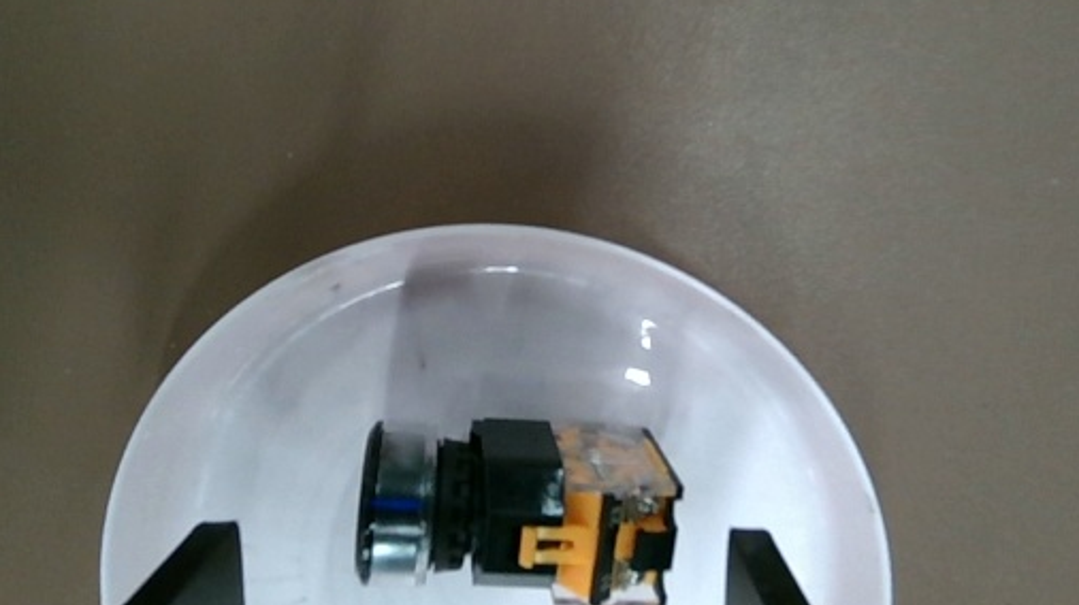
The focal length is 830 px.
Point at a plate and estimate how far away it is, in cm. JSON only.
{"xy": [444, 329], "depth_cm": 19.4}
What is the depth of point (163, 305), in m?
0.201
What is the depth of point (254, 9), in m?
0.190
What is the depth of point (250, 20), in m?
0.190
